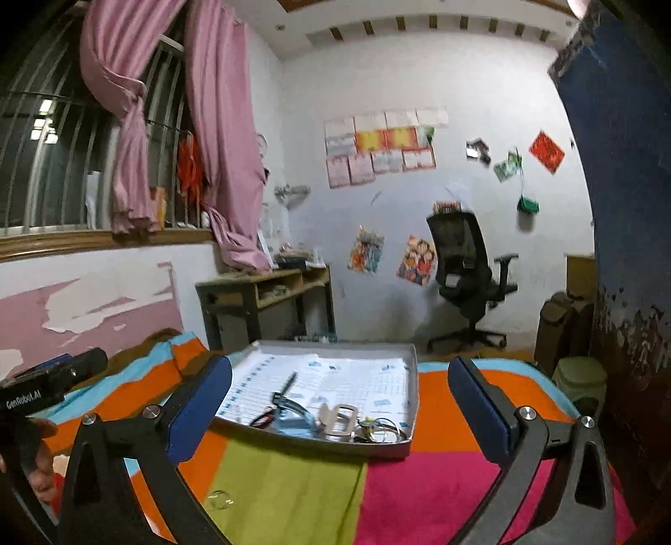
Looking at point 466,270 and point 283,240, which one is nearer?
point 466,270

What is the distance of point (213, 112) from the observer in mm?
1194

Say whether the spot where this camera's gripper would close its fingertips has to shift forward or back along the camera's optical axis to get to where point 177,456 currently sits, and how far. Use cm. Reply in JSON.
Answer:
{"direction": "back", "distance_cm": 7.6}

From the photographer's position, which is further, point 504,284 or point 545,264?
point 545,264

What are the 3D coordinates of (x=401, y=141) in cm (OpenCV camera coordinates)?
(55.5, -122.7, 195.2)

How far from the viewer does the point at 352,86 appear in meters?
1.99

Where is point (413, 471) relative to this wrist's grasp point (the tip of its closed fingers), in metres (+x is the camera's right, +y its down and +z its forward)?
(0.091, 0.193, 0.112)

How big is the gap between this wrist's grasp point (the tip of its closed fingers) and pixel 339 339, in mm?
2275

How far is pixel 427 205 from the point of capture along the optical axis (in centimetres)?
197.4

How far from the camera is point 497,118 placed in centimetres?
163.1

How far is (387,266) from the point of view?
215.0cm

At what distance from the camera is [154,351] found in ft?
2.77

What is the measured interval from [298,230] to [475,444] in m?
2.27

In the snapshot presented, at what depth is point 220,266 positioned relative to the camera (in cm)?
144.8

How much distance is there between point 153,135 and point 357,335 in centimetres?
219.3

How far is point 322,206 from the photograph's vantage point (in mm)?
2246

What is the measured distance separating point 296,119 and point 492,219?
2075 mm

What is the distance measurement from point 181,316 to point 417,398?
122.0 centimetres

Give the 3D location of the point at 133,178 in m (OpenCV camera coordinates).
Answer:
(-0.847, -0.433, 0.753)

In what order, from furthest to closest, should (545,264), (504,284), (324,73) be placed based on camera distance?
(324,73), (545,264), (504,284)

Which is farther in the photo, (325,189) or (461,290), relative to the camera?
(325,189)

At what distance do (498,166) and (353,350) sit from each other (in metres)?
2.13

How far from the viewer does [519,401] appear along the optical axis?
0.30 meters

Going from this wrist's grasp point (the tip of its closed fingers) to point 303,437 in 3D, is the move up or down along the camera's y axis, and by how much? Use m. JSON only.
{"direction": "down", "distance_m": 0.155}

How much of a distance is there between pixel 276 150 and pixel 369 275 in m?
1.46

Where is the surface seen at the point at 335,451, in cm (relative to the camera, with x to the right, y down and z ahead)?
(-0.3, 21.4, 27.4)

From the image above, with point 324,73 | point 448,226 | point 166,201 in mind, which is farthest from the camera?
point 324,73
